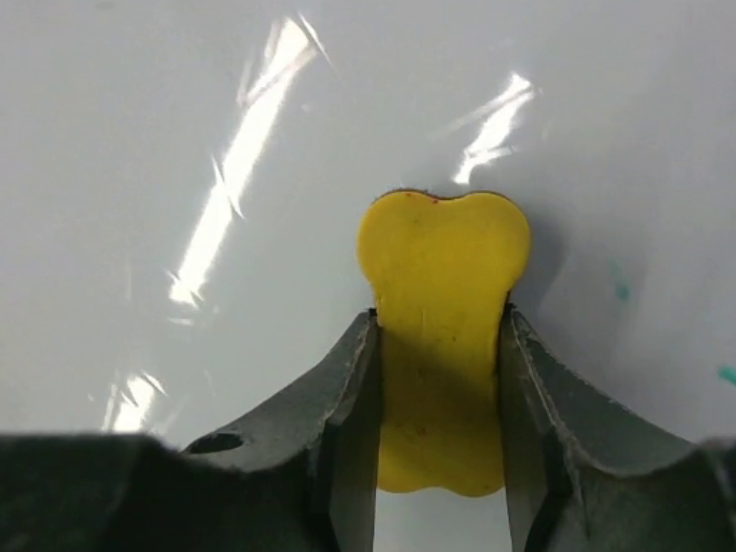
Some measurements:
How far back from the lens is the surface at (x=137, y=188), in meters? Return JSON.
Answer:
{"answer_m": 0.172}
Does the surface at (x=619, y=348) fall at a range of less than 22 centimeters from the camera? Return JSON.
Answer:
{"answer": true}
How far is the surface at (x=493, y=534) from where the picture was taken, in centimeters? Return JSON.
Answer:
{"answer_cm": 16.4}
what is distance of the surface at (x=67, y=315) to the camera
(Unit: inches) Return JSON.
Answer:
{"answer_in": 7.1}
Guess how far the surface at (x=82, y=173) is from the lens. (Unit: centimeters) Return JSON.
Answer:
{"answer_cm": 17.4}
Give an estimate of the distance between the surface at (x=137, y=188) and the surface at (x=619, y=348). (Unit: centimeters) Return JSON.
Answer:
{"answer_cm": 13.3}
